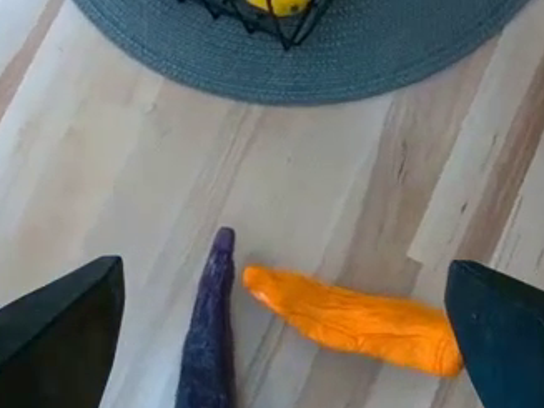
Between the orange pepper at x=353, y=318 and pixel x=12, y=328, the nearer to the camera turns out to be pixel x=12, y=328.
